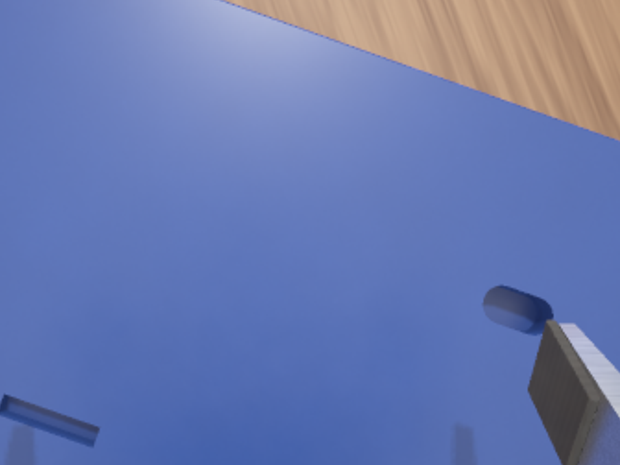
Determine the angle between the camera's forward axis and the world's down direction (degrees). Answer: 6
